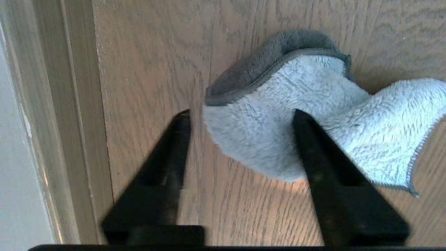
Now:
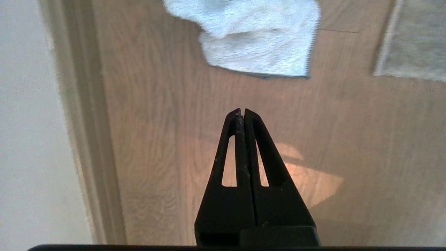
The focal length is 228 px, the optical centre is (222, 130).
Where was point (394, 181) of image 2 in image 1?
out of view
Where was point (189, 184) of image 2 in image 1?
out of view
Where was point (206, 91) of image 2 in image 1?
[246, 183]
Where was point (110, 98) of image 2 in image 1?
[116, 176]
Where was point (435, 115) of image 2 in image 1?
out of view
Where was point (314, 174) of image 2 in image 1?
out of view
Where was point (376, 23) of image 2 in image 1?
out of view
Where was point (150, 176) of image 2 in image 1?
out of view
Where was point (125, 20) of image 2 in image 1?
[139, 83]
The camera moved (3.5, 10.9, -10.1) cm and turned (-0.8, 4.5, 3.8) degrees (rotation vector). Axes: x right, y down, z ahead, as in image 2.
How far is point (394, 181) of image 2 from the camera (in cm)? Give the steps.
Same point in image 1: out of view, so can't triangulate
Depth by eye ≈ 37.9 cm
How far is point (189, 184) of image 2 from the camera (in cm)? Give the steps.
Same point in image 1: out of view, so can't triangulate
Depth by eye ≈ 41.9 cm
